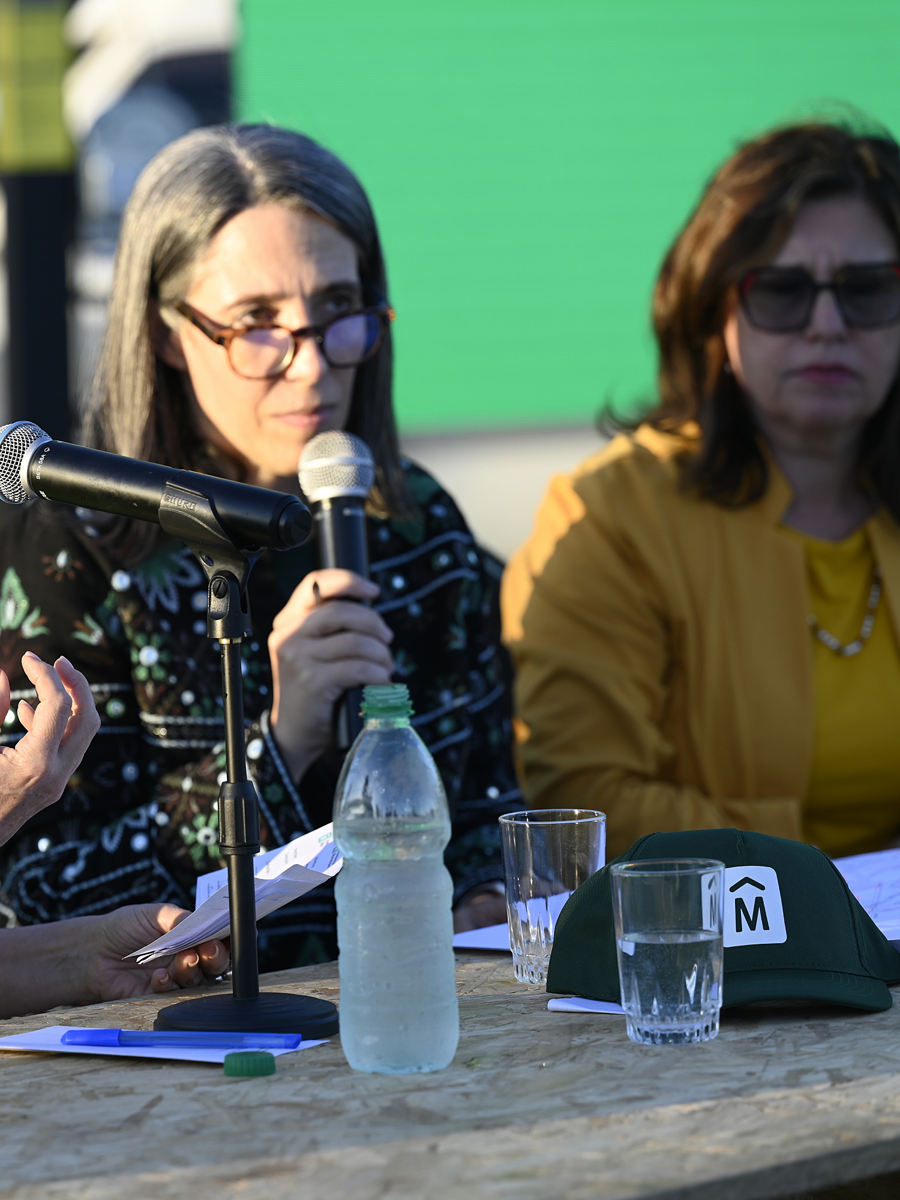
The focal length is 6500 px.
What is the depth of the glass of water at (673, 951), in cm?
379.5
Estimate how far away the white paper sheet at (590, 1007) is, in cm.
387.9
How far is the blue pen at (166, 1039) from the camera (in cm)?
382.6
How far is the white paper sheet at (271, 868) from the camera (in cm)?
389.6
